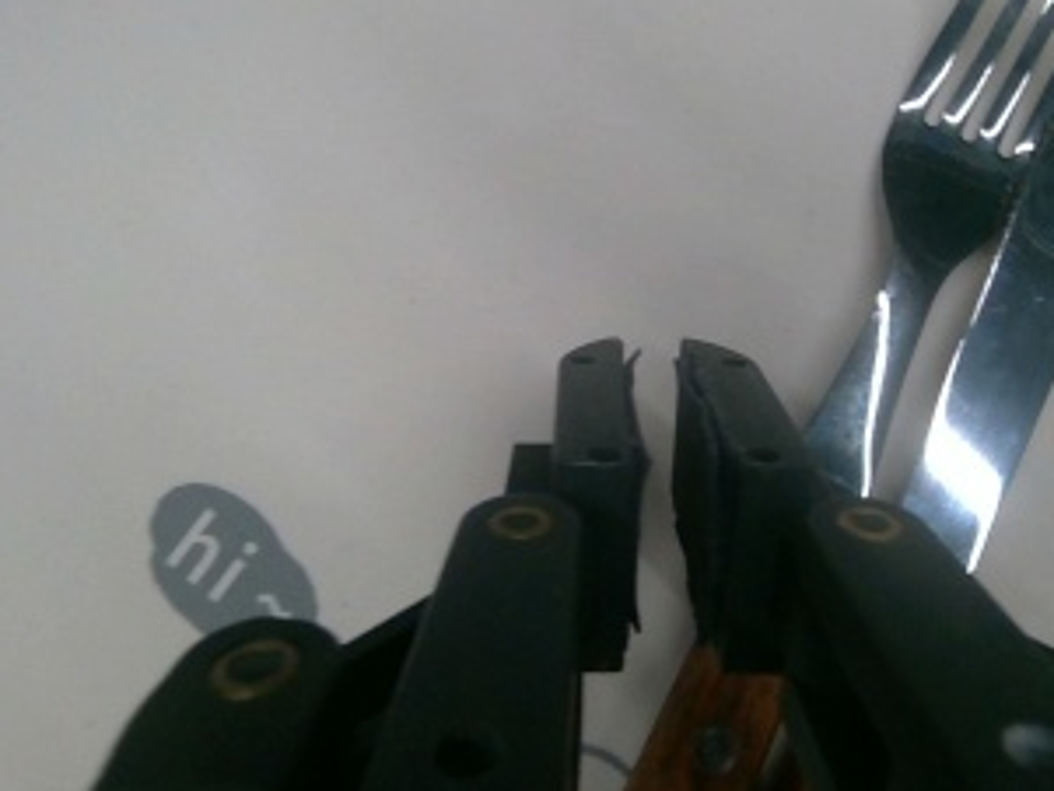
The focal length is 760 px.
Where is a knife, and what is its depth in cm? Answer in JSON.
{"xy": [1048, 260], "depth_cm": 11.6}
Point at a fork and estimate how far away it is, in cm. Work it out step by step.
Position in the image: (954, 166)
Endpoints: (884, 178), (997, 236)
Size in pixels = sqrt((997 - 884)^2 + (236 - 178)^2) = 127 px
Real size: about 1.9 cm
Depth = focal length * real size / size in pixels = 760 * 1.9 / 127 = 11.4 cm
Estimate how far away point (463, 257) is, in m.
0.125
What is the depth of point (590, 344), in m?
0.120
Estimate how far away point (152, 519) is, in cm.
11.8
